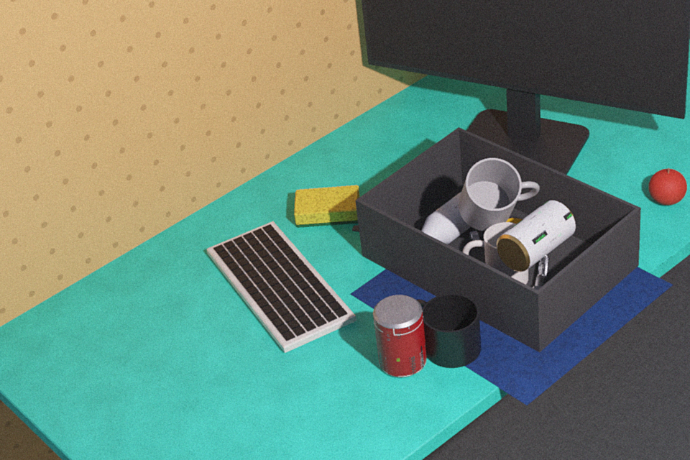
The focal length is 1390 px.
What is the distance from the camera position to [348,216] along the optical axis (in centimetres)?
243.2

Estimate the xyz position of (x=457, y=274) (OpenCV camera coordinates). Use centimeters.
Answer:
(17.7, 7.1, 219.5)

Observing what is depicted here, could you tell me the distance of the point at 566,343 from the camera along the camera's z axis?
2154 millimetres

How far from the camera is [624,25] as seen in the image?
7.582 ft

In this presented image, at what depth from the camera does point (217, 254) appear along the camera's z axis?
2392 mm

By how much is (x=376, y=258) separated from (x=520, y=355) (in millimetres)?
328

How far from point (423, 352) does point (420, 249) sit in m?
0.19

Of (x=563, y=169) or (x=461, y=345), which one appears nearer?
(x=461, y=345)

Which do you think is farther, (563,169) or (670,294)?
(670,294)

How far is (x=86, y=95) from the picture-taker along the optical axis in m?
2.24

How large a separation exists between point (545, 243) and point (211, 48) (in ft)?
2.20

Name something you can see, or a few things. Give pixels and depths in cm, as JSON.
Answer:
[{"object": "sponge", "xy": [326, 206], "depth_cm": 243.8}]

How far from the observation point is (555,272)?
2.28m

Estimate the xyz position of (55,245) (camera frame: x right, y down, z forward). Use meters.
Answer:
(-0.484, 0.026, 2.332)

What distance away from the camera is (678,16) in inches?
88.81

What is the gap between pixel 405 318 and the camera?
81.70 inches

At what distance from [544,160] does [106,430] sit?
36.59 inches

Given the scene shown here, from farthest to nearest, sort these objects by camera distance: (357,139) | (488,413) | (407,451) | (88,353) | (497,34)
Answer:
(488,413) → (357,139) → (497,34) → (88,353) → (407,451)
